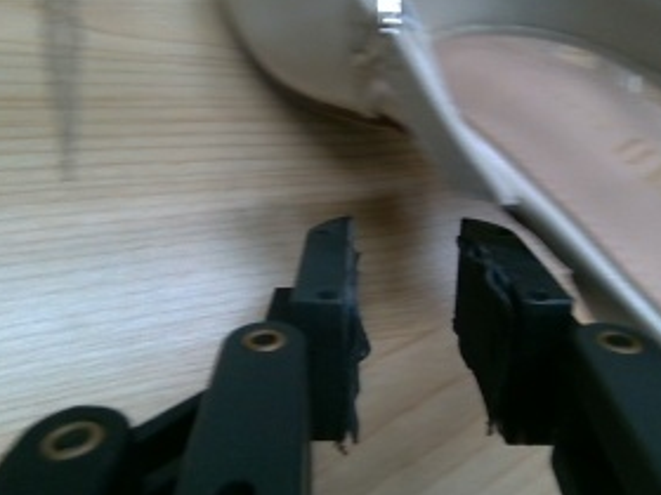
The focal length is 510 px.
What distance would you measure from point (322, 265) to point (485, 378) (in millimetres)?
32

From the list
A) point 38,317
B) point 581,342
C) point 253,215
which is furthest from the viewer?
point 253,215

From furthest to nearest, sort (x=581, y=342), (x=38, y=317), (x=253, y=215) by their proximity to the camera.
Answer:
(x=253, y=215)
(x=38, y=317)
(x=581, y=342)

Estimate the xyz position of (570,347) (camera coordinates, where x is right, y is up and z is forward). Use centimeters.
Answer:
(3.3, -1.4, 6.9)

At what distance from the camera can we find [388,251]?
12.9 centimetres

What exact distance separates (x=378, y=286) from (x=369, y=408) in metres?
0.029

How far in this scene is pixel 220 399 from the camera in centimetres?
6.1

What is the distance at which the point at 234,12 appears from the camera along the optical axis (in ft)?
0.416

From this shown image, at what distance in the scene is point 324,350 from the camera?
76 mm

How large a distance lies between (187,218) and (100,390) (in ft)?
0.131

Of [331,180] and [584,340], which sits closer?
[584,340]

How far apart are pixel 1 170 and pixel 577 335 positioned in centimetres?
11.3

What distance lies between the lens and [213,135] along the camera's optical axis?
0.413 ft

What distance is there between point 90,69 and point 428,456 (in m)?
0.119

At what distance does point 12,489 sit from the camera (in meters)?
0.051

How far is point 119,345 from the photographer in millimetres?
103

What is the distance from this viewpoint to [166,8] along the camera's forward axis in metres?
0.134

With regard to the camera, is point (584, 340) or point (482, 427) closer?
point (584, 340)

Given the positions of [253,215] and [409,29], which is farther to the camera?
[253,215]

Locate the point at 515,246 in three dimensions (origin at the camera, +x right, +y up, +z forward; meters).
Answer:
(0.033, 0.000, 0.090)

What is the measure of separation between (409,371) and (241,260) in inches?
1.85

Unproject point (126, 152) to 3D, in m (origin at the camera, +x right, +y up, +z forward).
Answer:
(-0.046, 0.022, 0.118)

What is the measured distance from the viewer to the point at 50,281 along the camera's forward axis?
0.339 feet
